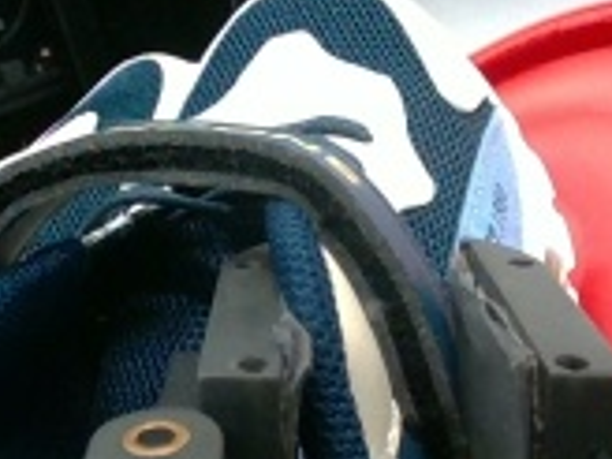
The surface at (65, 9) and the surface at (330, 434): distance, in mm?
I'd say 1412 mm.
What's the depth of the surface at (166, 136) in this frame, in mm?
Depth: 99 mm.
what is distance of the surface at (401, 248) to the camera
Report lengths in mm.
Somewhere near 93 mm.
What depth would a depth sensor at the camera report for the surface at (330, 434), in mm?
I'd say 87 mm.
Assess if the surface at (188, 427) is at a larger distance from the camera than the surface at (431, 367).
no
